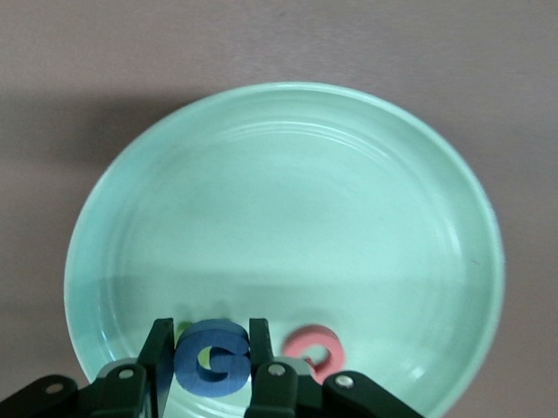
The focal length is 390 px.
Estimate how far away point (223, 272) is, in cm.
19.4
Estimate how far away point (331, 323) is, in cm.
20.0
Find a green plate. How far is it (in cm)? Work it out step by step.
Position in the image: (296, 204)
Edges: (79, 216), (502, 266)
Apparent size = √((502 - 79)² + (266 - 216)²) = 426 px
Physical size ≈ 18.7 cm
Depth = focal length · physical size / apparent size = 390 · 18.7 / 426 = 17.1 cm
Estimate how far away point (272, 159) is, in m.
0.181
